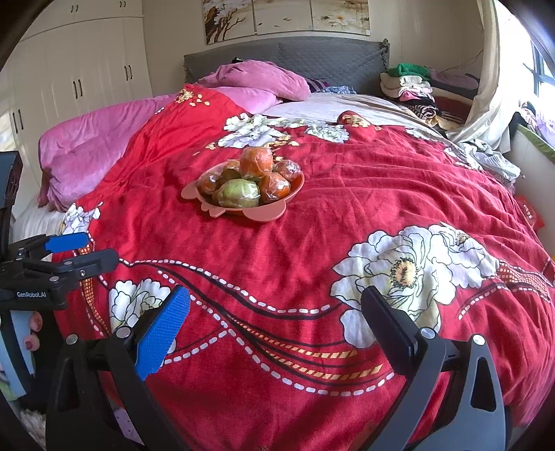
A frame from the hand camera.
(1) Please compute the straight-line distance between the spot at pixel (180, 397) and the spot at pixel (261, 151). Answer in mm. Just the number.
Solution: 252
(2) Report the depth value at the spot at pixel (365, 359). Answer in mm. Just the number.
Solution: 113
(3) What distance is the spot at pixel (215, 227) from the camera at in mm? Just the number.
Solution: 232
